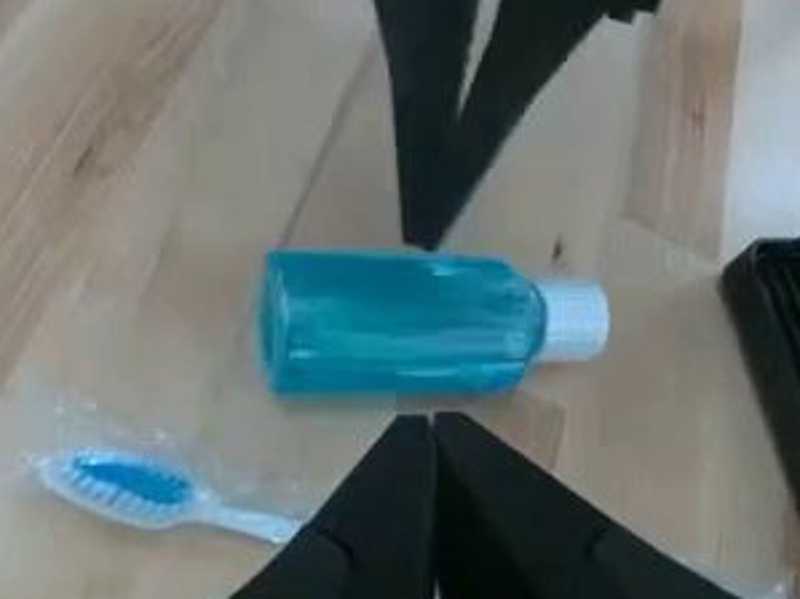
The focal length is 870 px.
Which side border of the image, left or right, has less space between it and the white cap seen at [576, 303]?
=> Right
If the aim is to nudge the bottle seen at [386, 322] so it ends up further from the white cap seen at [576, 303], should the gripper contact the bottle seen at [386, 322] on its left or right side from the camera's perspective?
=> Right
